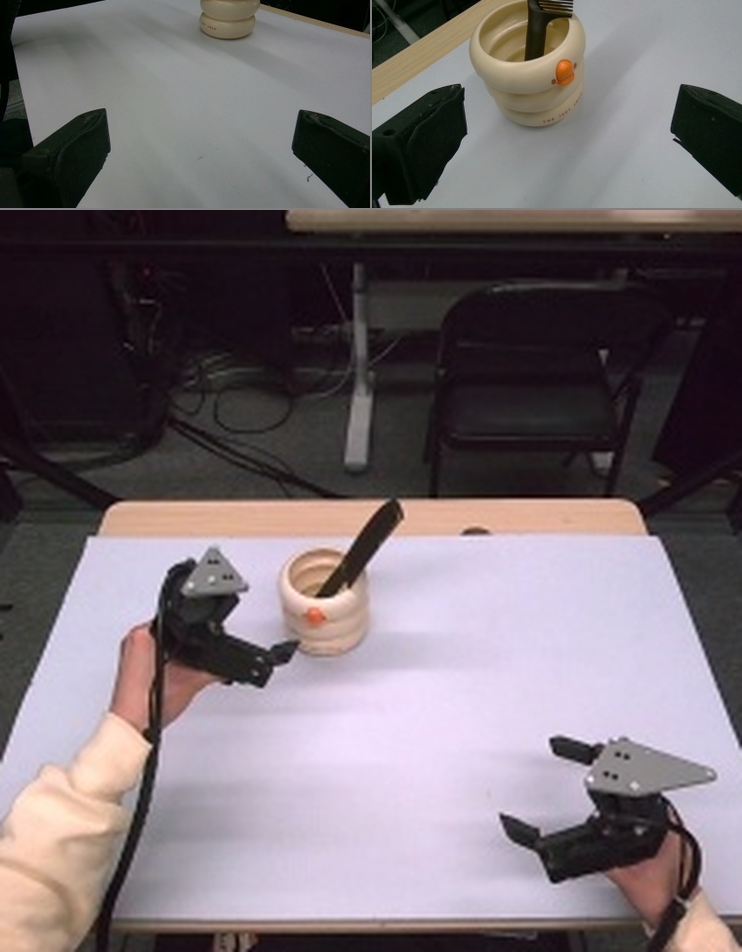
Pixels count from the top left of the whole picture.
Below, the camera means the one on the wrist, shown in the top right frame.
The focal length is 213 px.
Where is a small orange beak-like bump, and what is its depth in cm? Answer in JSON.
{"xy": [564, 71], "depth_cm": 16.4}
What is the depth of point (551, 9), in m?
0.187
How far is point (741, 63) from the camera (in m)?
0.259
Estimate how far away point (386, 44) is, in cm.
137.7
